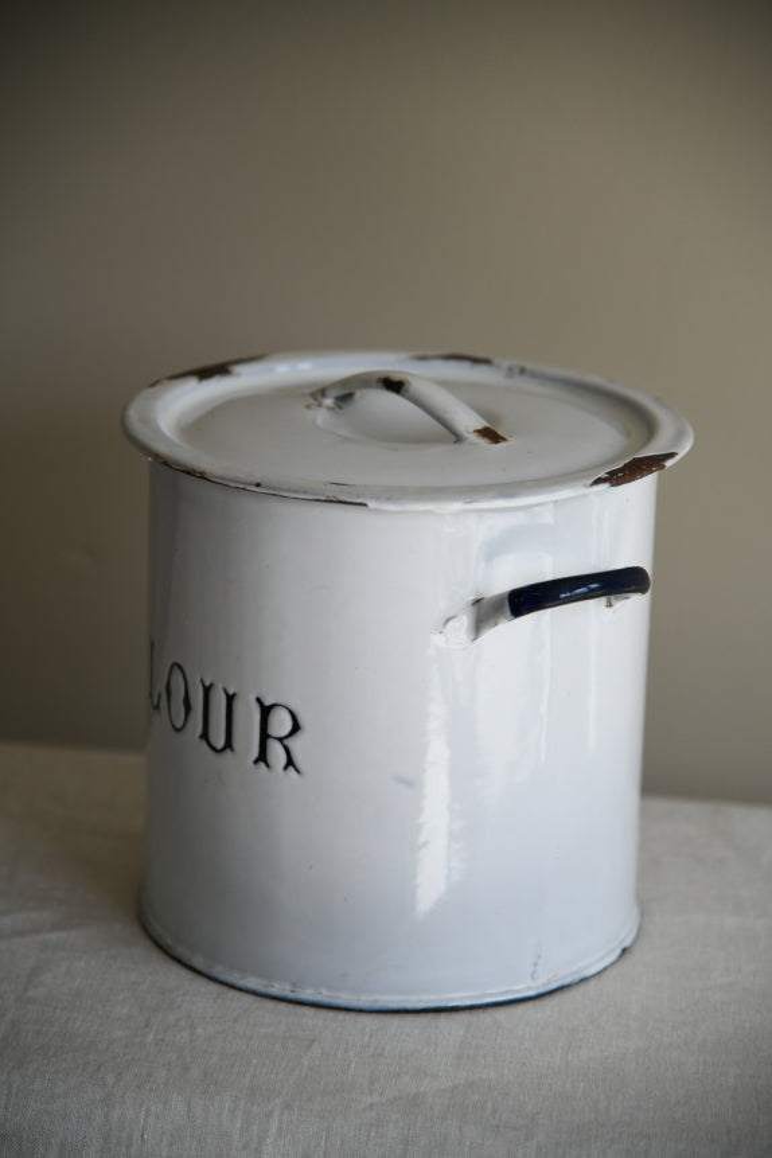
1. How long is the enamel lid located at <402, 429> at its longest point? (in cm)
28.8 cm
2. What's the minimum gripper opening that fits around the white enamel flour bin located at <394, 670>? (in cm)
24.4 cm
3. What distance separates the white enamel flour bin located at <394, 670> from the enamel lid located at <402, 429>? (in cm)
14.2 cm
